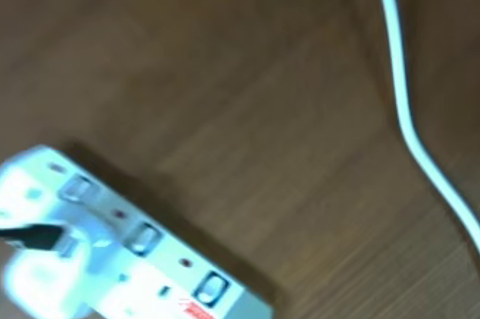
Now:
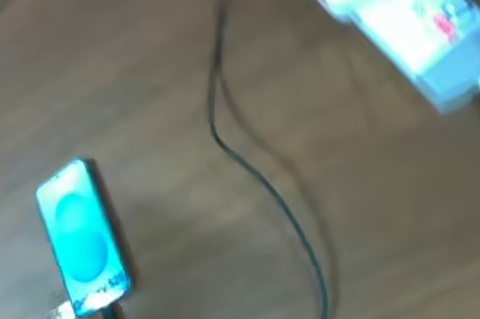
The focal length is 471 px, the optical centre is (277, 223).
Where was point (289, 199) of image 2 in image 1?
out of view
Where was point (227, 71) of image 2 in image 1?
out of view
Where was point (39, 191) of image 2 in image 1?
out of view
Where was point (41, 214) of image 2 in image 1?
out of view
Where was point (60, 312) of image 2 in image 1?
out of view
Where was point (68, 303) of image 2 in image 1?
out of view
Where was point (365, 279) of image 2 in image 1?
out of view
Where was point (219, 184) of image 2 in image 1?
out of view
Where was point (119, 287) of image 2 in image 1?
out of view
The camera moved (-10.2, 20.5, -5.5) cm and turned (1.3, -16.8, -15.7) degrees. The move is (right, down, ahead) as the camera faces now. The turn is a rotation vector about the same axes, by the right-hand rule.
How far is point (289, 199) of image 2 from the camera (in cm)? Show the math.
In image 1: out of view, so can't triangulate
Estimated depth ~ 39.2 cm
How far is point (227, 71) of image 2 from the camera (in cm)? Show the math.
In image 1: out of view, so can't triangulate
Estimated depth ~ 43.6 cm
